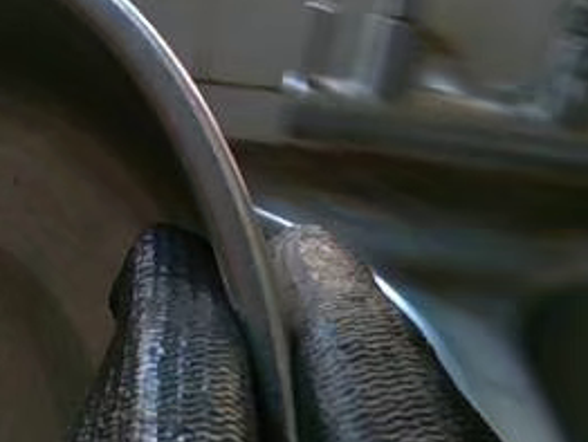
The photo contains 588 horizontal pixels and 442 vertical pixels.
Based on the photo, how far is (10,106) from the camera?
0.462 feet

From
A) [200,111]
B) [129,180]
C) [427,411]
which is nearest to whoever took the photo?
[427,411]

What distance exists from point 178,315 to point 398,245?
0.361 m

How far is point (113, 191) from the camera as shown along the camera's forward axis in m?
0.132

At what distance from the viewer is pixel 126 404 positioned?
0.066 meters

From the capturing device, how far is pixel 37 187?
0.460 ft

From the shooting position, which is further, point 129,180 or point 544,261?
point 544,261

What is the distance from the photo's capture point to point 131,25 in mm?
96

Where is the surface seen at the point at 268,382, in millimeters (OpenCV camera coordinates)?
(-2, 13, 74)

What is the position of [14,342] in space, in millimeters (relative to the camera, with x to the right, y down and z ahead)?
(-44, 19, 140)

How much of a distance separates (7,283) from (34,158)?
0.021 meters

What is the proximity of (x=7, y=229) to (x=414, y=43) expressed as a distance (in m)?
0.272

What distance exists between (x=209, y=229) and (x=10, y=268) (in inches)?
2.80

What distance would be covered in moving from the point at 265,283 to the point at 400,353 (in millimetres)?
13

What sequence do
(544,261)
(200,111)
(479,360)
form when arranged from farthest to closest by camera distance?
1. (544,261)
2. (479,360)
3. (200,111)

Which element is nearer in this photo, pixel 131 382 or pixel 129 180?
pixel 131 382

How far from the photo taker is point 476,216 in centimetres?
47.3

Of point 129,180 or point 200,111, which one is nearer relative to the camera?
point 200,111

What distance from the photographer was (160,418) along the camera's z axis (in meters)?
0.065

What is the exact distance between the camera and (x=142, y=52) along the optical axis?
93 millimetres

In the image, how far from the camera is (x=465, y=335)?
374 millimetres

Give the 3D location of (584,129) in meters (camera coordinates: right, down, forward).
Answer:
(0.119, -0.039, 0.402)

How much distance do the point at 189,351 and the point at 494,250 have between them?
38.7 centimetres
